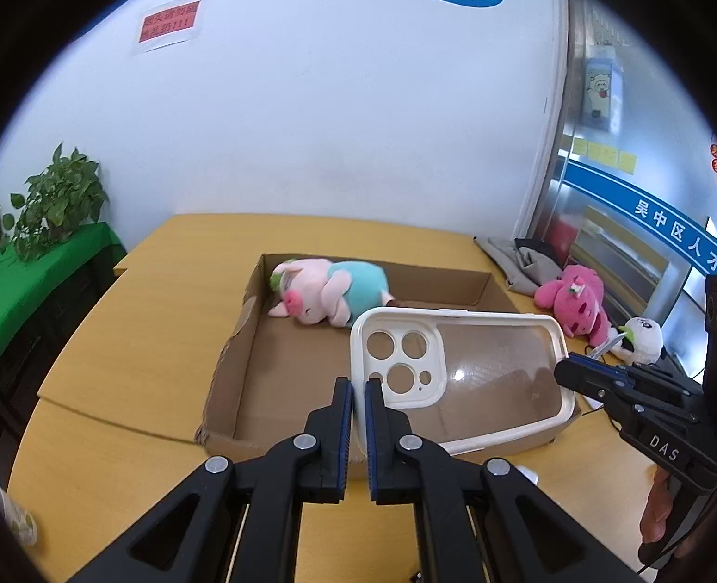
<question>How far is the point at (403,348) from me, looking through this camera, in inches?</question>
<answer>Roughly 6 in</answer>
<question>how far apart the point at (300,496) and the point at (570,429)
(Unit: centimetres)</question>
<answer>Roughly 46 cm</answer>
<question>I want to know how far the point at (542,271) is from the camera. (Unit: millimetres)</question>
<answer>Roughly 697 mm</answer>
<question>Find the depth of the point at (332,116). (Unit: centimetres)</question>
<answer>Roughly 74 cm</answer>
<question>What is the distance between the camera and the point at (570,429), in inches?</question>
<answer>Roughly 13 in</answer>
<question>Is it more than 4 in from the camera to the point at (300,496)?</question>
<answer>Nope</answer>
